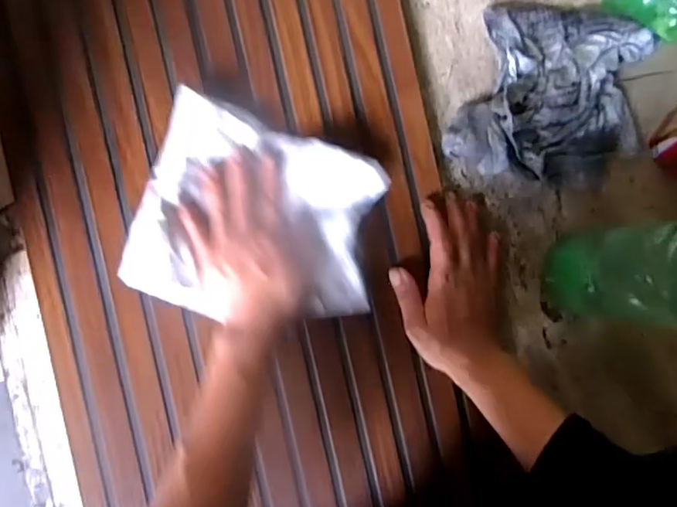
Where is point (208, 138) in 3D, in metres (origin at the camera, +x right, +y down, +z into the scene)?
(-0.114, -0.100, 0.482)

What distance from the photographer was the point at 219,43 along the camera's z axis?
497mm

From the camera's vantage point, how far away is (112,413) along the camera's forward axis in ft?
1.585

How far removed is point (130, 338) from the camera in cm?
48.3

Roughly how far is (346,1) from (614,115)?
10.98 inches

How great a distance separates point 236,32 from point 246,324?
263 mm

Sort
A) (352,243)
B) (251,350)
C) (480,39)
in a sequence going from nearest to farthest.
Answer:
1. (251,350)
2. (352,243)
3. (480,39)

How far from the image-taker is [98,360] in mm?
480

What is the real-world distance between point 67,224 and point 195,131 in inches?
5.39

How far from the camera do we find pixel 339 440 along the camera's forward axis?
0.497 m

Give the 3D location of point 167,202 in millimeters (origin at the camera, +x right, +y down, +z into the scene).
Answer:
(-146, -44, 470)

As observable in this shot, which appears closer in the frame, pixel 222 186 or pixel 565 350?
pixel 222 186

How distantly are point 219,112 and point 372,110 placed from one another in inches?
5.40

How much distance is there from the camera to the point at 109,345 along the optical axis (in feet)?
1.580

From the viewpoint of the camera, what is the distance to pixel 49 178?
1.576 ft

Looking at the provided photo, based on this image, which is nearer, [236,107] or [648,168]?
[236,107]

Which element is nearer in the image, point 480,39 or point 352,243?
point 352,243

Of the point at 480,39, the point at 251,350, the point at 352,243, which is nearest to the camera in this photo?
the point at 251,350

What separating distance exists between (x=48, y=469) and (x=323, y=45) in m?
0.451

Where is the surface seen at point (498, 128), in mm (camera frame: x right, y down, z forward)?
(145, -113, 500)

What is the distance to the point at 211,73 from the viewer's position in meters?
0.493

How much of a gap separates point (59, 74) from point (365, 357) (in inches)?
14.50

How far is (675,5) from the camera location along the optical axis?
1.588ft
